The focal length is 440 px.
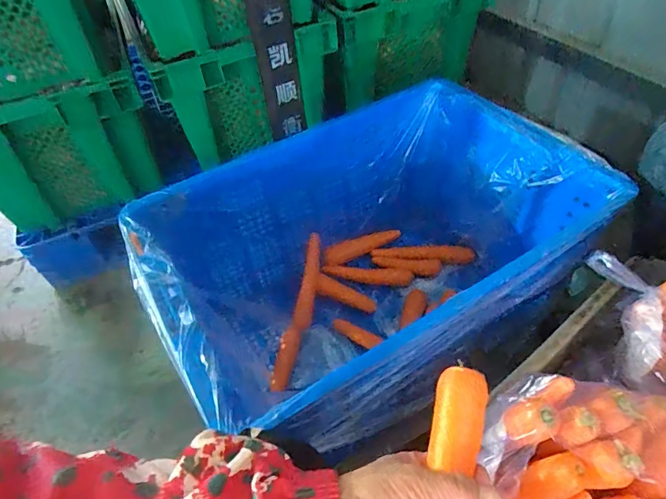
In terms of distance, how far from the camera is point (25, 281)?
3.501ft

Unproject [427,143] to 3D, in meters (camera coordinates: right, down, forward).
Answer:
(0.168, -0.189, 0.775)

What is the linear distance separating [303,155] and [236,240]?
18.5 cm

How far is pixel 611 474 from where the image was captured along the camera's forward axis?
0.353 meters

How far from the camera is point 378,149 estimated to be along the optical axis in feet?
2.492

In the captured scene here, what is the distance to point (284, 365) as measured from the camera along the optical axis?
0.744 metres

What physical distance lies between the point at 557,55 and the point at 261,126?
0.694 metres

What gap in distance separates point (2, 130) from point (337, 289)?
2.023ft

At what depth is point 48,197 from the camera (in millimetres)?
859

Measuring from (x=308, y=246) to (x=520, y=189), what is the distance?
38.8 cm

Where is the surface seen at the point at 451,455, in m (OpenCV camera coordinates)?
(0.074, 0.129, 0.272)

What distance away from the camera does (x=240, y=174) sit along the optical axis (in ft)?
2.198

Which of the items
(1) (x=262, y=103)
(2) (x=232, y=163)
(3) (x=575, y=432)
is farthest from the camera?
(1) (x=262, y=103)

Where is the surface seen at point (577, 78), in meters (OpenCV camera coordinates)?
(0.564, -0.394, 1.004)

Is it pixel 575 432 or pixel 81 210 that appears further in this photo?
pixel 81 210

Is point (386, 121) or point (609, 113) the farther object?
point (609, 113)

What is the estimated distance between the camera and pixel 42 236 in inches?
35.65

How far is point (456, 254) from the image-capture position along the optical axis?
2.700 ft

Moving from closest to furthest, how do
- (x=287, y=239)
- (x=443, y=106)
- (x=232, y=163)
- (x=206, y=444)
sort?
1. (x=206, y=444)
2. (x=232, y=163)
3. (x=443, y=106)
4. (x=287, y=239)

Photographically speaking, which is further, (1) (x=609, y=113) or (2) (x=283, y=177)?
(1) (x=609, y=113)

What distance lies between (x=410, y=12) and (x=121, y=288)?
853mm

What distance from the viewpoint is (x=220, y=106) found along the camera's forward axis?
0.909m

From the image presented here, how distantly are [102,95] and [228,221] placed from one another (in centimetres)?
31.0
